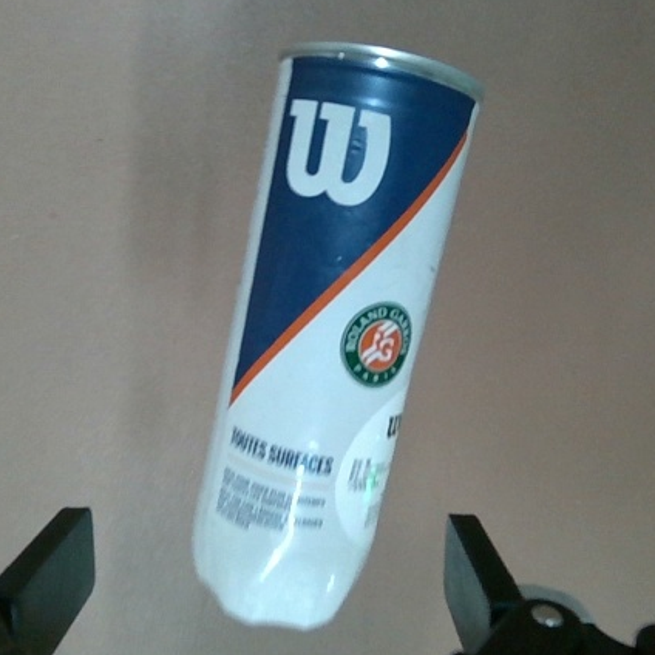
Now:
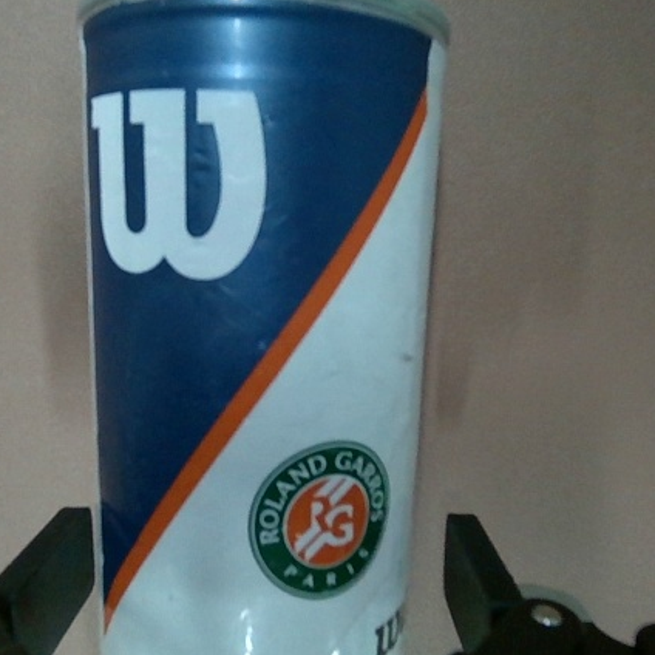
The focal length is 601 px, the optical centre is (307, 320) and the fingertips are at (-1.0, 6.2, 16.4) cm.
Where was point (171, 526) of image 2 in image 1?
[298, 335]
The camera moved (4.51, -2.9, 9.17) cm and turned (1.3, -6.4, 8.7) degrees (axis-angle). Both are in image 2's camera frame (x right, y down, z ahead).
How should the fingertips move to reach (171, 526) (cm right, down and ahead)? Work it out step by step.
Same point in image 1: (298, 335)
Lens distortion: small
Corrected for the turn = (298, 335) rotated by (-1.3, 6.4, -8.7) degrees = (369, 345)
Parallax in x = 369 - 171 = 198 px
Pixels from centre = 369 - 307 = 62 px
Depth = (focal length * move right - pixels from centre * move ahead) / parallax = (601 * 4.51 - 62 * 9.17) / 198 = (2710.51 - 568.54) / 198 = 2141.97 / 198 = 10.8 cm
Right of the camera = (x - centre x) * depth / focal length = (171 - 307) * 10.8 / 601 = -2.4 cm
Down from the camera = (y - centre y) * depth / focal length = (526 - 320) * 10.8 / 601 = 3.7 cm
From the fingertips = (right, down, depth) - fingertips = (-2.4, 3.7, 10.8) - (-1.0, 6.2, 16.4) = (-1.4, -2.5, -5.6) cm
Between the fingers? no
